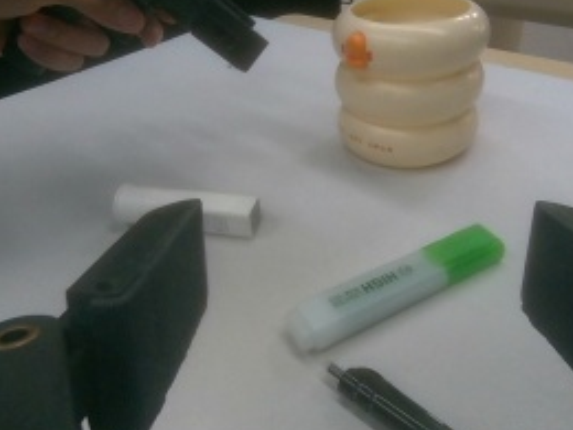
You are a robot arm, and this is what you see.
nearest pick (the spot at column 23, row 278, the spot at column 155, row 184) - the spot at column 23, row 278
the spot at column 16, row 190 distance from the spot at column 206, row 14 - 21.0 cm
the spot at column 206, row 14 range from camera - 25.9 cm
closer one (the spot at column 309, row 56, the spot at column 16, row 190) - the spot at column 16, row 190
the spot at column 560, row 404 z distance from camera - 18.7 cm
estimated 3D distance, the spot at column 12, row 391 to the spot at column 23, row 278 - 26.4 cm
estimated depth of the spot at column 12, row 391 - 5.6 cm
